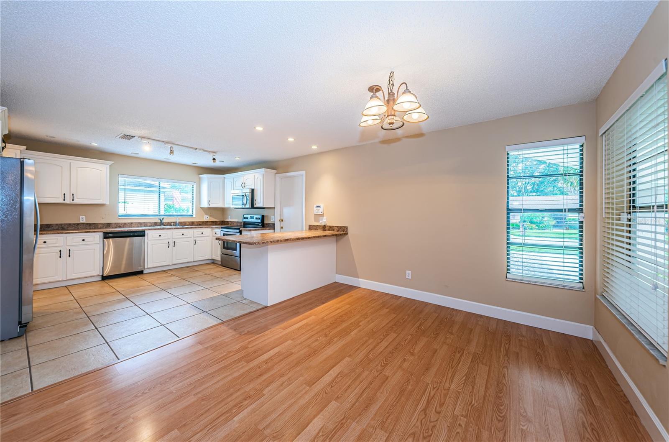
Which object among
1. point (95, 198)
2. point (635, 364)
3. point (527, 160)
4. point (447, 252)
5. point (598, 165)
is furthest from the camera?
point (95, 198)

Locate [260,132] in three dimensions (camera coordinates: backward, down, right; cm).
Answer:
(-368, -131, -110)

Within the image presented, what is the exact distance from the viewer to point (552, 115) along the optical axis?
2777 millimetres

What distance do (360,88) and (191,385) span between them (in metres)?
2.88

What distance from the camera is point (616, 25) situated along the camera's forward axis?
62.8 inches

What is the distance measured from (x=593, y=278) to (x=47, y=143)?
8.11 metres

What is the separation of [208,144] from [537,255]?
202 inches

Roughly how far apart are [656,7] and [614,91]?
812 millimetres

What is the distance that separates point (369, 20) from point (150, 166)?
5.95 meters

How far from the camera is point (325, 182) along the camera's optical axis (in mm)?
4758

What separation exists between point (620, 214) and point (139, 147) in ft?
21.7

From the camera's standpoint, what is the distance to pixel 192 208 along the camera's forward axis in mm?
6422

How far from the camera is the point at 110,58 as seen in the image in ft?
6.40

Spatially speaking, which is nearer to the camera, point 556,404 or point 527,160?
point 556,404

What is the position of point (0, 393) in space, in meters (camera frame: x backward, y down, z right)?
(-1.75, 1.21, -2.34)

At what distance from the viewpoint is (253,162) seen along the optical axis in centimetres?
593

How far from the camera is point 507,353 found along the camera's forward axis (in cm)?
233

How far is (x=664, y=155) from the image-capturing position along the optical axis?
1.44 metres

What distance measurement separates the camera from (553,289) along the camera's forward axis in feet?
9.12

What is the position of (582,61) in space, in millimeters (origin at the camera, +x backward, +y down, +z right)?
(-1963, -1256, 1956)

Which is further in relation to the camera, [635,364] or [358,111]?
[358,111]

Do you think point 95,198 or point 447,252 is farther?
point 95,198

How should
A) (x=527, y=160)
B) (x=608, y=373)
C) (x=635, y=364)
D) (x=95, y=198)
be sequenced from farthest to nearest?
(x=95, y=198) > (x=527, y=160) > (x=608, y=373) > (x=635, y=364)
